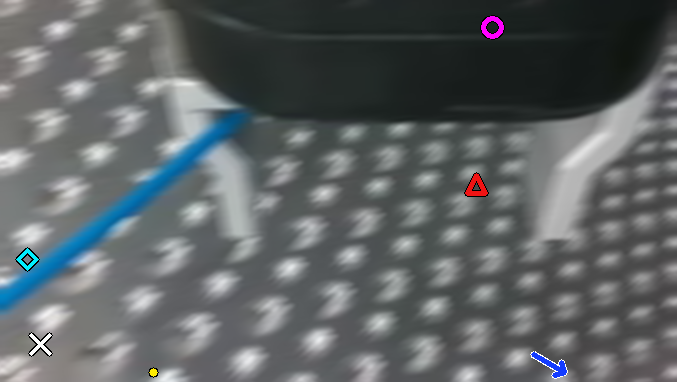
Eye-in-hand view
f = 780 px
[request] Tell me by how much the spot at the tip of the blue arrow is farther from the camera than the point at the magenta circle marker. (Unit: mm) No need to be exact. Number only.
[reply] 145
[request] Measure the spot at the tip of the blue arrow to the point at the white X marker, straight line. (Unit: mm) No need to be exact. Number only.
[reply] 144
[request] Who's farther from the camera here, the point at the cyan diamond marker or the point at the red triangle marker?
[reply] point at the red triangle marker
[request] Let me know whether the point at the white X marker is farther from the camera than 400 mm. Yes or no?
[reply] no
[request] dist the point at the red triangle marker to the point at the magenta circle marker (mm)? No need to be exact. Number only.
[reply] 176
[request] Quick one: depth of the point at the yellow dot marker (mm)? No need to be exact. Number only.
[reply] 171
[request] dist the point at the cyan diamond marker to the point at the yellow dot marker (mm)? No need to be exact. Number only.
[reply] 37
